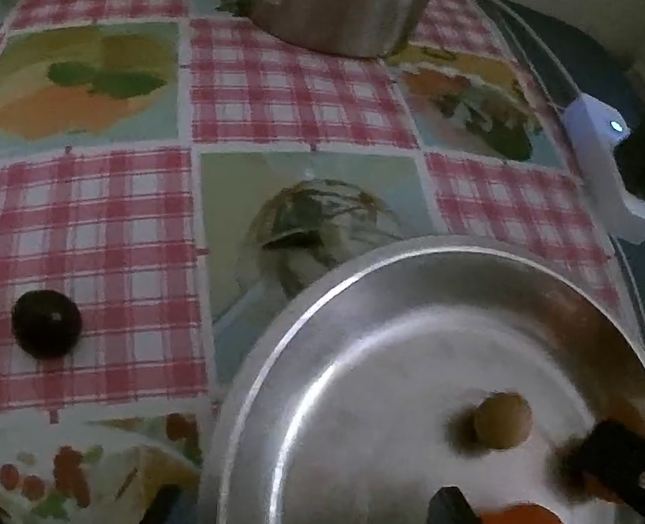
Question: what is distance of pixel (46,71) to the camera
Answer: Approximately 23.3 centimeters

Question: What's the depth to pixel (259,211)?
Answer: Approximately 22.0 centimeters

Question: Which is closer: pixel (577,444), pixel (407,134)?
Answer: Pixel (577,444)

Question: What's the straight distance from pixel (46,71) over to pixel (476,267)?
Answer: Approximately 25.3 centimeters

